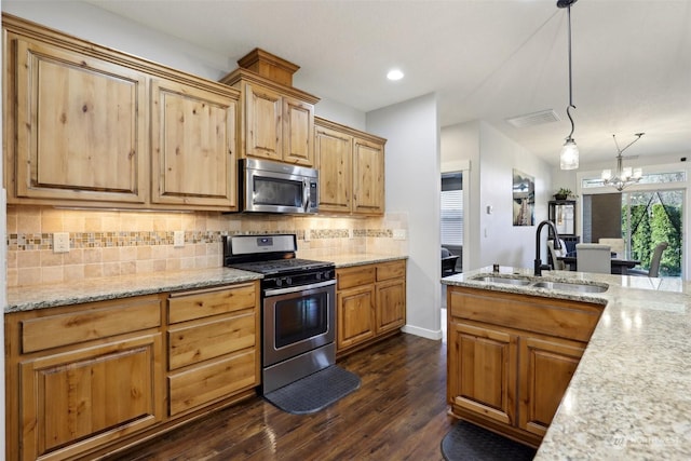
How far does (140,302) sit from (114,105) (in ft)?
3.93

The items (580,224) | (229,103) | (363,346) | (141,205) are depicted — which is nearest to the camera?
(141,205)

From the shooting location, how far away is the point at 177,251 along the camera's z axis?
8.52 ft

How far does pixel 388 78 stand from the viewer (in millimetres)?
3260

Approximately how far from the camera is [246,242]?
2939 mm

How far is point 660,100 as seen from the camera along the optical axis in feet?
12.8

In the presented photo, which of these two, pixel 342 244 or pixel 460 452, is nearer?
pixel 460 452

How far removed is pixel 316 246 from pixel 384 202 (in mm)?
999

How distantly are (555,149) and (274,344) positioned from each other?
21.1 feet

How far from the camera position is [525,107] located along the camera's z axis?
4121mm

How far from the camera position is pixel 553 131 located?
5.20 metres

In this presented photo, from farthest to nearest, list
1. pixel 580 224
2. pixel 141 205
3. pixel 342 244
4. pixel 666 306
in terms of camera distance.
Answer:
pixel 580 224 → pixel 342 244 → pixel 141 205 → pixel 666 306

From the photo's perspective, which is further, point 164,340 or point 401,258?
point 401,258

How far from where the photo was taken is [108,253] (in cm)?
227

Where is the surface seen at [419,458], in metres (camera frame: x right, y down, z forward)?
(0.40, 1.22, 1.82)

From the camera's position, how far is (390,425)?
211 cm

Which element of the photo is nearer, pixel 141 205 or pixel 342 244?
pixel 141 205

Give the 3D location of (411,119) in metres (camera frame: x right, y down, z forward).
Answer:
(0.74, -1.25, 3.79)

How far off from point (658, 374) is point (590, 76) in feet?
11.3

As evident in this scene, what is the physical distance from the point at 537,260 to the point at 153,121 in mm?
2638

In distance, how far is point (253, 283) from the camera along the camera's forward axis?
7.77ft

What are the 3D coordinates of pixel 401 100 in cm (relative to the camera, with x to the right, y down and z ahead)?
(63, -147, 385)

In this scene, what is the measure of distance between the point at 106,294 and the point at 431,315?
294 cm
